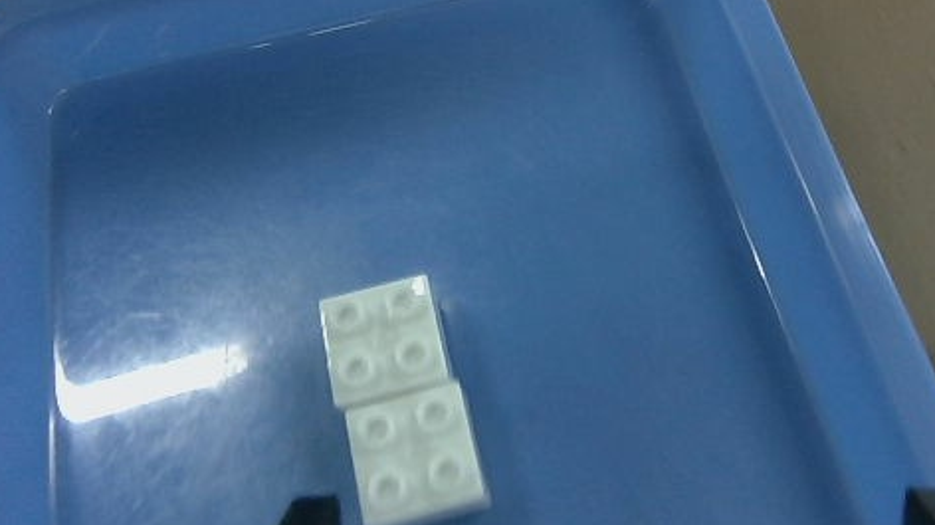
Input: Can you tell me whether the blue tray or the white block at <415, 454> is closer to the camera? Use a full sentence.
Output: Between the blue tray and the white block at <415, 454>, the one that comes first in depth is the white block.
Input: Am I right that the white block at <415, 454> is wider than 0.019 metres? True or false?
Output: True.
